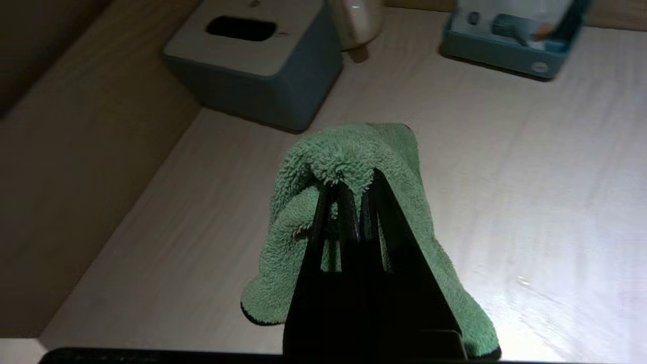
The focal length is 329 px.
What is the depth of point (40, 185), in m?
0.30
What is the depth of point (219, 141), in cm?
39.9
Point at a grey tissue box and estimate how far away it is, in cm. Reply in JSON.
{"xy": [253, 56], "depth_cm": 31.3}
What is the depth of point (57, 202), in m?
0.31
